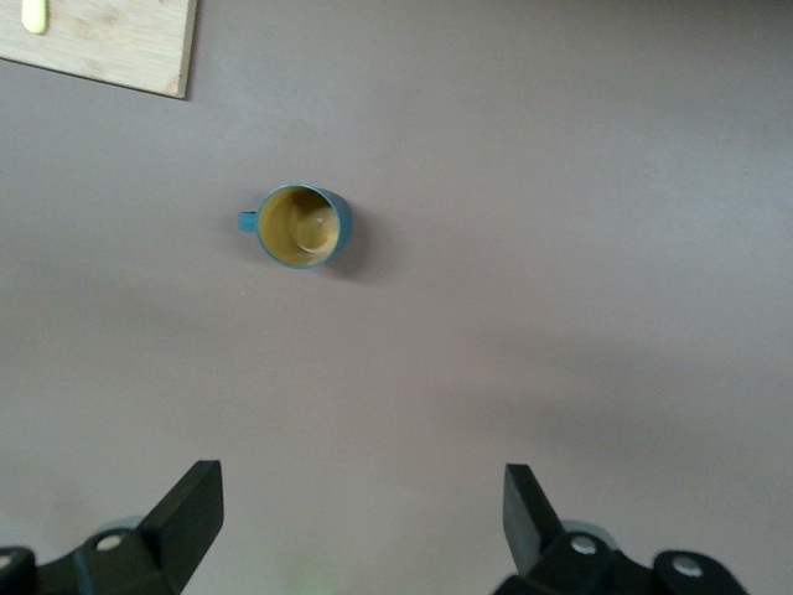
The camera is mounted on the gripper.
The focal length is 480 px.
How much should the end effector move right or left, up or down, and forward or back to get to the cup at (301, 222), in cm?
left 9.8, up 10.2, forward 40.4

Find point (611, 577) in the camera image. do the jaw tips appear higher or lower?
higher

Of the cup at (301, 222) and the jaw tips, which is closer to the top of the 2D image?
the cup at (301, 222)

